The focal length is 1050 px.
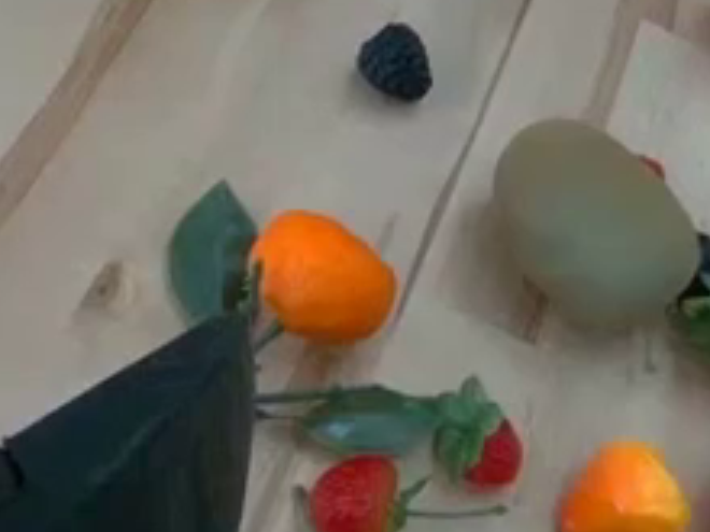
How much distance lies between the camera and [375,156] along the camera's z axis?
0.352 m

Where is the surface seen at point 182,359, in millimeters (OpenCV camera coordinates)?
(-15, 8, 97)

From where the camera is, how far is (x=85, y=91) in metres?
0.338

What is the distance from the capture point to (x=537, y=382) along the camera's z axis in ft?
1.082

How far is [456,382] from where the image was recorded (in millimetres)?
324

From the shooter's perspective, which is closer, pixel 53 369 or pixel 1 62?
pixel 53 369

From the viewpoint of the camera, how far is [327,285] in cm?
28.8

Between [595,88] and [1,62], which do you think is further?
[595,88]

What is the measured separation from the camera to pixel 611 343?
341 millimetres

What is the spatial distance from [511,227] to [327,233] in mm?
66

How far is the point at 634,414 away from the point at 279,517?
0.117 m

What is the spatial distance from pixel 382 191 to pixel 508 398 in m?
0.079

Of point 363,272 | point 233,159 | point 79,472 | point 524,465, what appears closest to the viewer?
point 79,472

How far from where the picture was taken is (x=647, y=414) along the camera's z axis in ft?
1.092

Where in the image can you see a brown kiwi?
(595, 220)

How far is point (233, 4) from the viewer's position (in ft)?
1.202

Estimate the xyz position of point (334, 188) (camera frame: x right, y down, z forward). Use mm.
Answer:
(-6, -26, 343)

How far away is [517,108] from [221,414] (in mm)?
296
